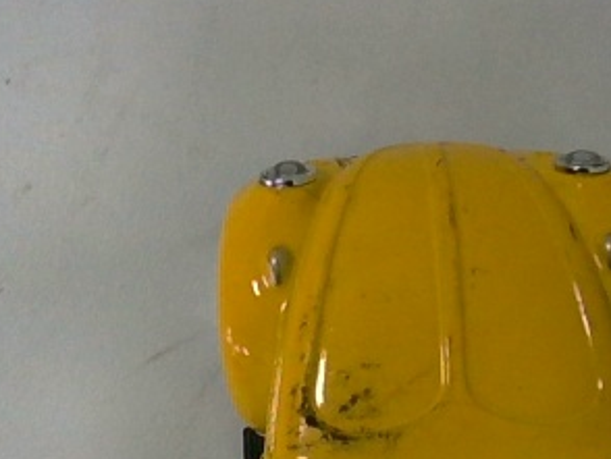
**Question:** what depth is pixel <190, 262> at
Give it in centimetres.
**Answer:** 10.8 centimetres

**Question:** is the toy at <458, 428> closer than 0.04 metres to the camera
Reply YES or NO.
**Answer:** NO

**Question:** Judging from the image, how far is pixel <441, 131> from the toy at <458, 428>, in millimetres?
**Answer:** 47 millimetres

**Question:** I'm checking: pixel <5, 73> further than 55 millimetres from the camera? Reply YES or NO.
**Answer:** YES

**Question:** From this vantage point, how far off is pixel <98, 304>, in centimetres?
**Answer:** 10.9 centimetres

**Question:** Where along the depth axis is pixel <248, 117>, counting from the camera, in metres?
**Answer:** 0.110 metres

